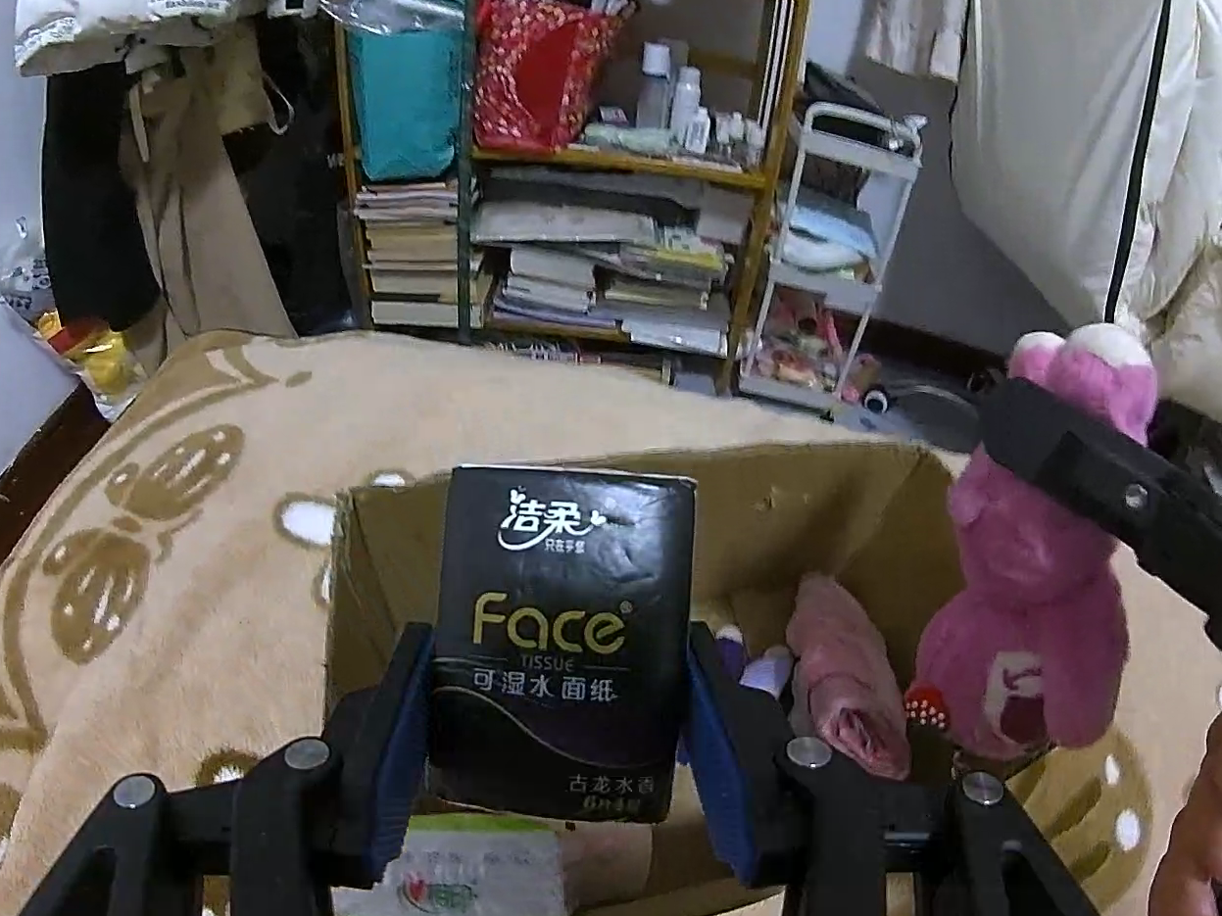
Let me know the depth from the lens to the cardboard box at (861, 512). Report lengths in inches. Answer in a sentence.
The cardboard box at (861, 512) has a depth from the camera of 10.1 inches.
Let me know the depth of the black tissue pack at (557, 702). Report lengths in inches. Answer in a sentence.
The black tissue pack at (557, 702) has a depth from the camera of 3.9 inches.
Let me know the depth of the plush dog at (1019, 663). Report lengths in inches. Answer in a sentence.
The plush dog at (1019, 663) has a depth from the camera of 4.1 inches.
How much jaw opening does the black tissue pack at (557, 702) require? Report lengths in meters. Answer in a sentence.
In reality, the black tissue pack at (557, 702) is 0.044 meters wide.
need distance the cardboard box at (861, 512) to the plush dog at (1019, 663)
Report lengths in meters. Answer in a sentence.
The vector from the cardboard box at (861, 512) to the plush dog at (1019, 663) has a length of 0.159 meters.
